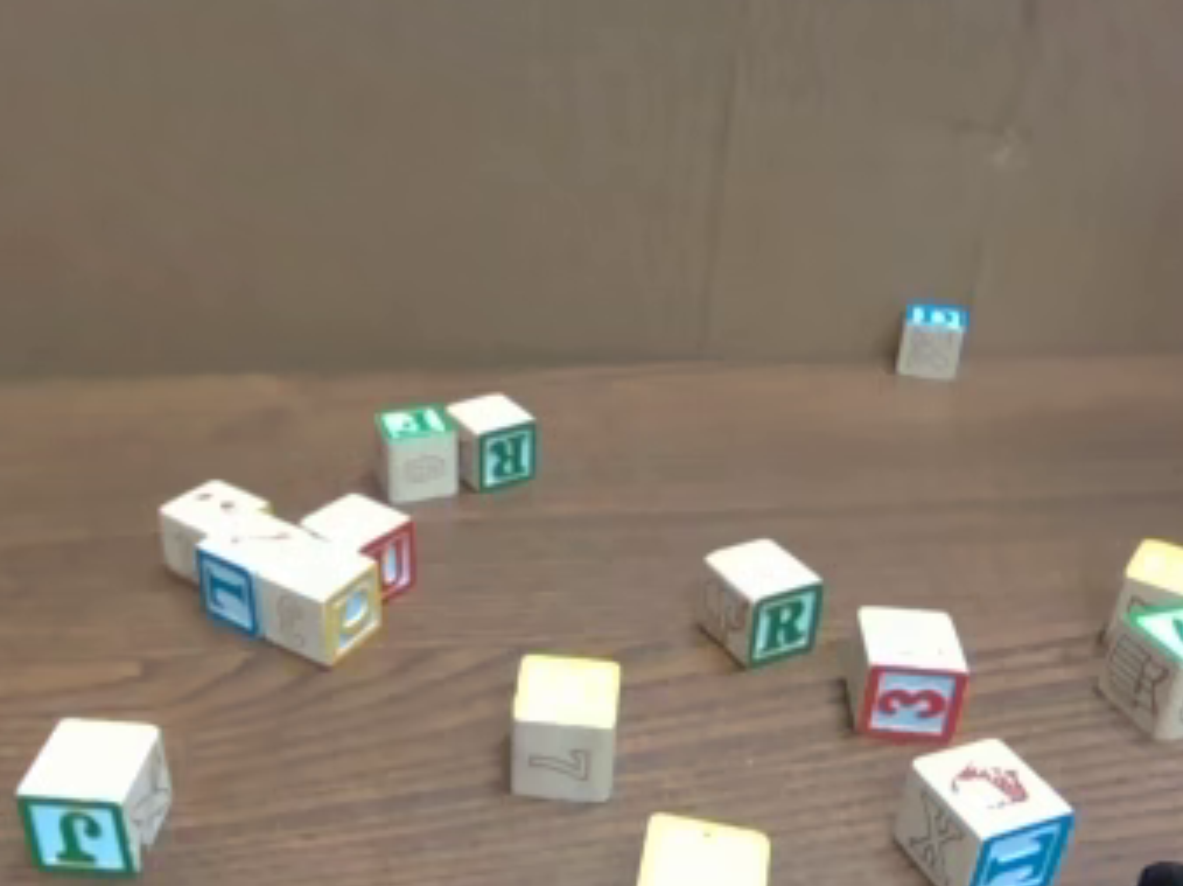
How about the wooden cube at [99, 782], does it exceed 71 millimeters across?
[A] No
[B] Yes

[A] No

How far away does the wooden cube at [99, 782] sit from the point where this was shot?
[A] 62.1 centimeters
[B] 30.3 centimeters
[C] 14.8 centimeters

[B] 30.3 centimeters

